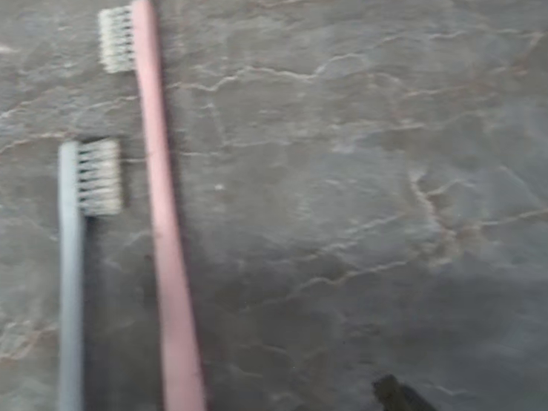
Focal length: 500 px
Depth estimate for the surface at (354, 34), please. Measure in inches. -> Roughly 5.8 inches.
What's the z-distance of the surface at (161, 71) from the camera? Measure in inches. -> Close to 5.7 inches.
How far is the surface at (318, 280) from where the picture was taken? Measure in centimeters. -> Somewhere near 13.6 centimeters.
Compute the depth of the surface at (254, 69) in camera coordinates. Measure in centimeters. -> It's 14.6 centimeters away.
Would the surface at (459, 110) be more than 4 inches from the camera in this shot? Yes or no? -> Yes.
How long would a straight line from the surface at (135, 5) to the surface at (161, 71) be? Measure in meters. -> Approximately 0.020 meters.
